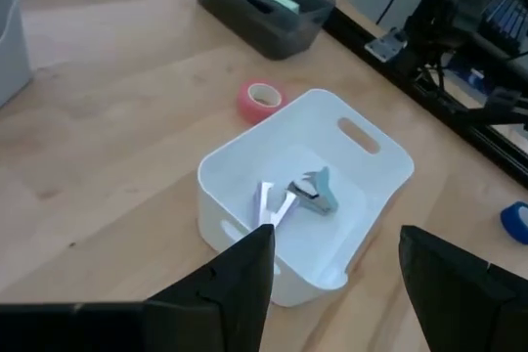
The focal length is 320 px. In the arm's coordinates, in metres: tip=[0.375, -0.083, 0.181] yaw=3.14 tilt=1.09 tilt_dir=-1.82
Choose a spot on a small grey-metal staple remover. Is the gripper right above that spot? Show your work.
Small grey-metal staple remover: pixel (315, 192)
Spot straight below the gripper: (216, 343)
Error right in the image ≈ 0.073 m
Error up in the image ≈ 0.148 m
Image right, in the arm's axes = (cos(yaw), sin(yaw)) = (cos(3.14), sin(3.14)) = (-1.000, 0.002)
Image up, in the arm's axes = (-sin(yaw), cos(yaw)) = (-0.002, -1.000)
Move = error right × image right + error up × image up = 0.073 × (-1.000, 0.002) + 0.148 × (-0.002, -1.000) = (-0.073, -0.148) m
Target = tip + move = (0.375, -0.083) + (-0.073, -0.148) = (0.302, -0.231) m
Distance to move = √((-0.073)² + (-0.148)²) = 0.165 m
Lined up (within 0.02 m)? 0.165 ≥ 0.02, so no
